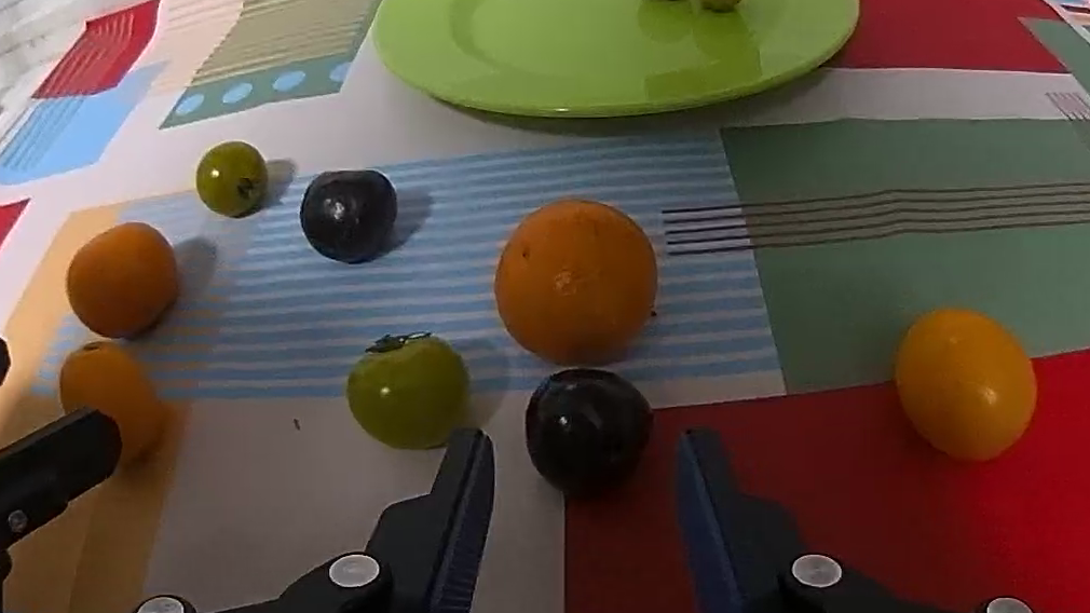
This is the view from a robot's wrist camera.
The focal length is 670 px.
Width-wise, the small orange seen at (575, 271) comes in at thirty-eight millimetres.
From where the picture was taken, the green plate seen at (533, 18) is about two hundred eighty-eight millimetres away.
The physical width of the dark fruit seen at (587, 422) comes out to twenty-six millimetres.
